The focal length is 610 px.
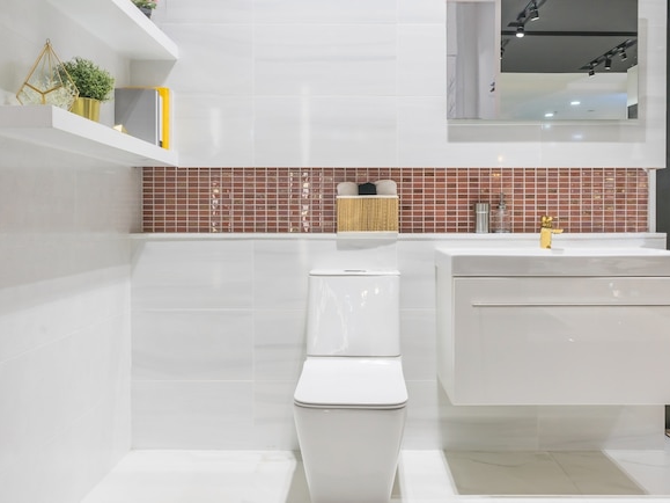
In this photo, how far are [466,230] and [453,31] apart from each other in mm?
809

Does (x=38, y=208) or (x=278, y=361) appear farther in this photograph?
(x=278, y=361)

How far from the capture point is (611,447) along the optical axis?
2488 millimetres

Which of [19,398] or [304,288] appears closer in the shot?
[19,398]

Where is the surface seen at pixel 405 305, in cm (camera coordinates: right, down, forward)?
(29, 22, 249)

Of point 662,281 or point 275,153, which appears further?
point 275,153

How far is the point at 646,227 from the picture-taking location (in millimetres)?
2527

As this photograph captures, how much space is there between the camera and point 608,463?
237cm

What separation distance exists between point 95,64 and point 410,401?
177 centimetres

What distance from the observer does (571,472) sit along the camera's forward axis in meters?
2.28

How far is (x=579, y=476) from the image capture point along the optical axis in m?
2.24

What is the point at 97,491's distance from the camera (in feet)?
6.95

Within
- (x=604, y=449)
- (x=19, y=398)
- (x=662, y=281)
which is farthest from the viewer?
(x=604, y=449)

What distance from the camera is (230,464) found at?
2.39 meters

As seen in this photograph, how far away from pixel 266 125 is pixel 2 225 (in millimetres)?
1190

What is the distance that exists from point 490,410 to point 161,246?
1.51 m

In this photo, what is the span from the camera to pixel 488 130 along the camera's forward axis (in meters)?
2.50

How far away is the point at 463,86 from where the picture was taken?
8.08 feet

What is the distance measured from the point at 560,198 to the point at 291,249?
114 centimetres

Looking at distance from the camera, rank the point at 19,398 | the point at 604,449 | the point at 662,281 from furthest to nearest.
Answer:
the point at 604,449, the point at 662,281, the point at 19,398

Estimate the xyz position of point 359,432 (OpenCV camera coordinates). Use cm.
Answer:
(7, 52, 173)

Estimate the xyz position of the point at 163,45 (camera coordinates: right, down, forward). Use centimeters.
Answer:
(-65, -78, 232)

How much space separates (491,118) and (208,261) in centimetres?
129
